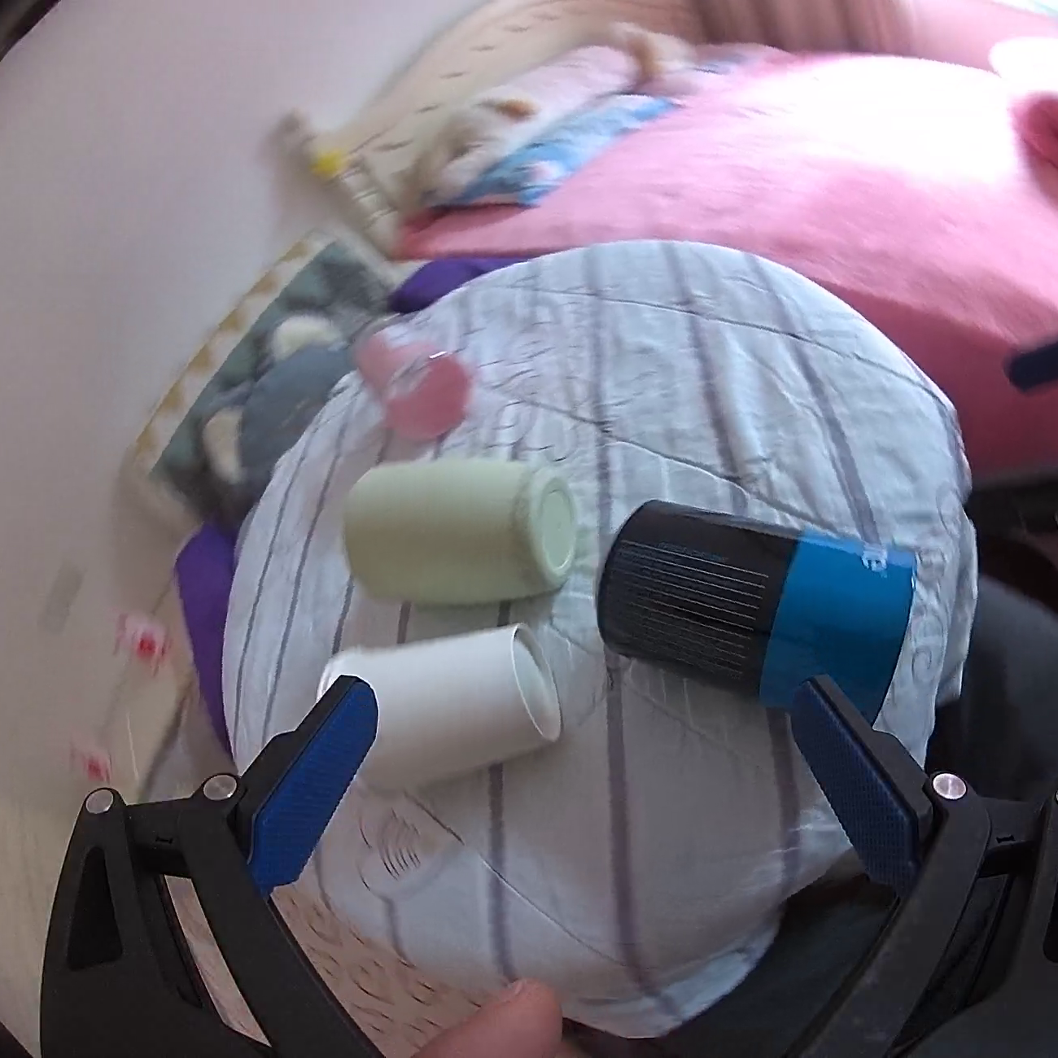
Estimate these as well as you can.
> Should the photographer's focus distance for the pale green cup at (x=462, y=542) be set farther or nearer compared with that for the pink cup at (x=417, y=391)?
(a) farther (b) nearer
b
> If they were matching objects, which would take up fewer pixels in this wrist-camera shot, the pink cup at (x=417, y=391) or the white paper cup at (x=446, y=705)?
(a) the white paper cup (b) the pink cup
b
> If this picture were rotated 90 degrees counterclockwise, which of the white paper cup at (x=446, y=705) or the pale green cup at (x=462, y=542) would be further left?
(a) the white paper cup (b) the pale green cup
b
